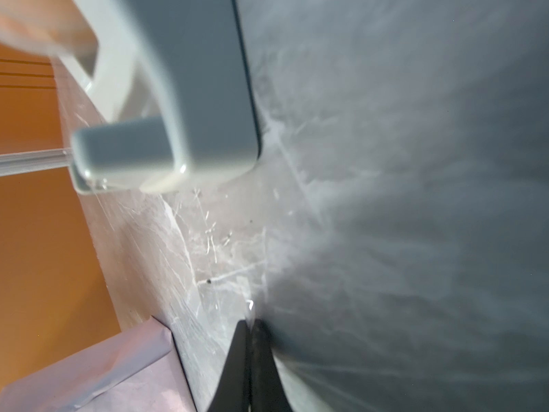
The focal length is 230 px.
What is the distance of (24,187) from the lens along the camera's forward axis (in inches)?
23.99

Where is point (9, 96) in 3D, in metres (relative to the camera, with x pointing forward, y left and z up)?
(0.409, 0.542, 0.209)

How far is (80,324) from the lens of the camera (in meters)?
0.649

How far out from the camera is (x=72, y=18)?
0.175ft

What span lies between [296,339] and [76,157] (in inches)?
3.23

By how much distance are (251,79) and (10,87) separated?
2.075 ft

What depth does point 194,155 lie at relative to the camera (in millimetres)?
56

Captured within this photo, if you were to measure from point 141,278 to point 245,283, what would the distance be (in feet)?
0.699

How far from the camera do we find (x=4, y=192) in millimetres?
580

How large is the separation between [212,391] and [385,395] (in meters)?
0.148

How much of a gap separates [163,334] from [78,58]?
0.704 ft

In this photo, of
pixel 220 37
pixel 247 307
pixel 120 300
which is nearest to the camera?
pixel 220 37

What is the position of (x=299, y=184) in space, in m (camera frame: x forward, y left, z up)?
(0.064, -0.006, 0.006)

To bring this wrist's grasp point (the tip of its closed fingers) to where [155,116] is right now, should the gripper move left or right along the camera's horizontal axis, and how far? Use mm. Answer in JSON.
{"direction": "left", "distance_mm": 18}

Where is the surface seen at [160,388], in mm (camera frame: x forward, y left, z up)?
(191, 98, -146)

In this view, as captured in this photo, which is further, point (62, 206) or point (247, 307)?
point (62, 206)

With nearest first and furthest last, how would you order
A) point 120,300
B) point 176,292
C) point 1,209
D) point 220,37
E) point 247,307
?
point 220,37 < point 247,307 < point 176,292 < point 120,300 < point 1,209

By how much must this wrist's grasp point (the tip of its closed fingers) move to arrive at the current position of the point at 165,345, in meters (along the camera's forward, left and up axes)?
(0.105, 0.087, -0.069)

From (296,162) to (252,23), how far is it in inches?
1.43

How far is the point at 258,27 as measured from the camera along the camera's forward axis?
0.059 meters

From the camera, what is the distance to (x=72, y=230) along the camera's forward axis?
2.190ft

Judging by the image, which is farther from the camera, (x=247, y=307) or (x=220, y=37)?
(x=247, y=307)

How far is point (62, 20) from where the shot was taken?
53 mm

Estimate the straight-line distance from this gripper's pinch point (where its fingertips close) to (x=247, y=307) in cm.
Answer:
0.9

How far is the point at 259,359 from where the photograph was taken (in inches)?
2.82

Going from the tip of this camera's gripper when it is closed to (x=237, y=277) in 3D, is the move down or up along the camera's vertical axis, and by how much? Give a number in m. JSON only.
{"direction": "up", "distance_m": 0.019}

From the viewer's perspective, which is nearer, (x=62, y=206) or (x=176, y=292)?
(x=176, y=292)
